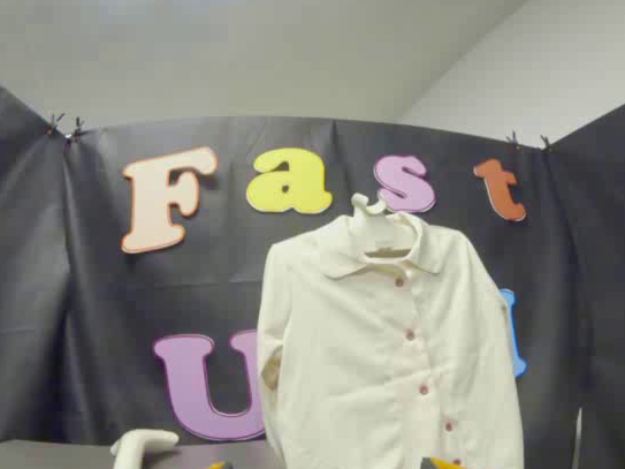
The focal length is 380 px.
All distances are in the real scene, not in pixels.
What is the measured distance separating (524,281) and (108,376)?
130.0cm

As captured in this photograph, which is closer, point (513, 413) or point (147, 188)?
point (513, 413)

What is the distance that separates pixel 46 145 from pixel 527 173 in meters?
1.691

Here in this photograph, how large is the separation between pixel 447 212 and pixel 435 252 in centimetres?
56.5

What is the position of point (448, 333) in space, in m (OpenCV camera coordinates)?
(0.240, 0.193, 0.612)

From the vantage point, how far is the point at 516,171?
52.75 inches

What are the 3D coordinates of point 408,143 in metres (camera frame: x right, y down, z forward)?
(0.329, -0.381, 1.283)

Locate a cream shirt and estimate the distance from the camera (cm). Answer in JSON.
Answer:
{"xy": [383, 385], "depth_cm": 54.4}

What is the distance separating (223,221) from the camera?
981 millimetres

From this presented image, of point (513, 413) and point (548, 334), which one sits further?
point (548, 334)

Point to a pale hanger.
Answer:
(380, 222)

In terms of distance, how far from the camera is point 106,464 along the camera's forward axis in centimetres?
39.4

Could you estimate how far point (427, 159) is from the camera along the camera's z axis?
1.269 meters

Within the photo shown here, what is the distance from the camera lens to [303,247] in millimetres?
661

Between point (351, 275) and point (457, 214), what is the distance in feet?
2.358

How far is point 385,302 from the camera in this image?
62.3cm

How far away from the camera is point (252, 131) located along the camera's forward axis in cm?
114.0

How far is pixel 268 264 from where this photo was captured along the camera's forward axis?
65.0cm

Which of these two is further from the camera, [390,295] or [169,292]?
[169,292]
